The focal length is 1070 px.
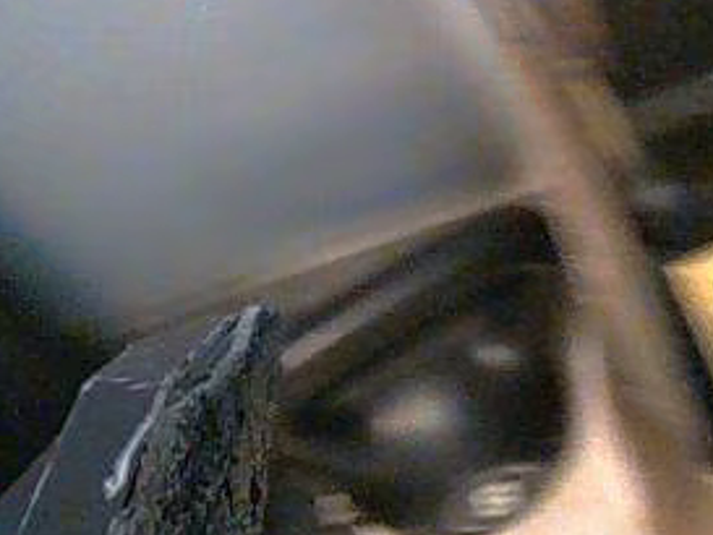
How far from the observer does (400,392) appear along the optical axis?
0.81m

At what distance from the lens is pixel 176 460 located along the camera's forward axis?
77 millimetres

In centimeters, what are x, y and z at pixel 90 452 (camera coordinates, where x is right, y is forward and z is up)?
(-1.9, 7.7, -1.3)

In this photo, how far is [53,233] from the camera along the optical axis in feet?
2.71

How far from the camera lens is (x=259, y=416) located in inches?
4.05

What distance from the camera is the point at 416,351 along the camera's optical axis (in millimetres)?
812

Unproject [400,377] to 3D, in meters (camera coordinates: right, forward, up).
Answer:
(0.034, 0.811, -0.083)

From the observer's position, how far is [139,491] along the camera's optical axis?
74 millimetres

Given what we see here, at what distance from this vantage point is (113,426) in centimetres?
8.0

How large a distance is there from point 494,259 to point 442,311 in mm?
56

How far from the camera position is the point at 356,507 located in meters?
0.83

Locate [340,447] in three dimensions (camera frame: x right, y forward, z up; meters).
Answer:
(-0.011, 0.811, -0.136)

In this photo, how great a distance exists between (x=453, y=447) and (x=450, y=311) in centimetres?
10.2

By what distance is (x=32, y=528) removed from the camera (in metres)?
0.07
